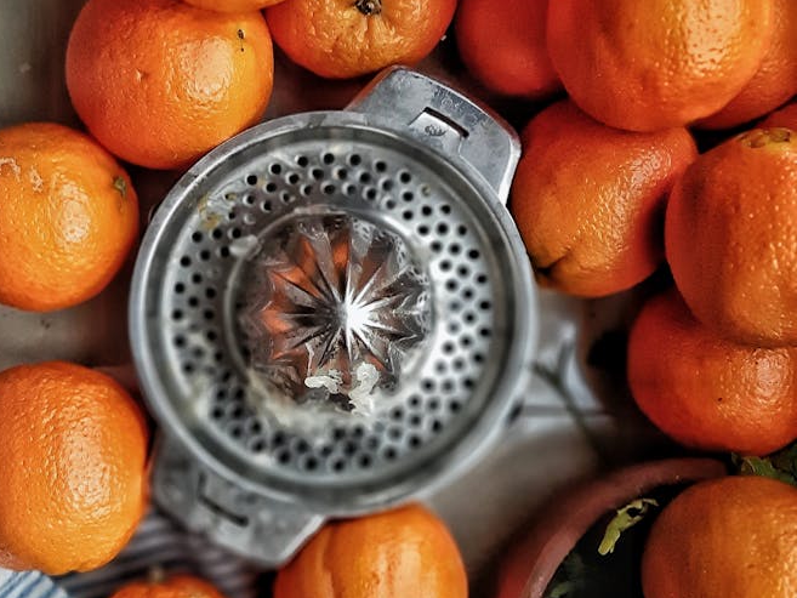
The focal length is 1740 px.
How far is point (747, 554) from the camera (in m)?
0.526
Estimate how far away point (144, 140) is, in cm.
54.2
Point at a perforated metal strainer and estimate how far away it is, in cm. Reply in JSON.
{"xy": [334, 315], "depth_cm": 54.5}
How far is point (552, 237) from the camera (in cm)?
54.9
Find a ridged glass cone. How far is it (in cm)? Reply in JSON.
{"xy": [332, 308], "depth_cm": 54.6}
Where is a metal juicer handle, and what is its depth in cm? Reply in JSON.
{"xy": [228, 508], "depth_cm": 55.7}
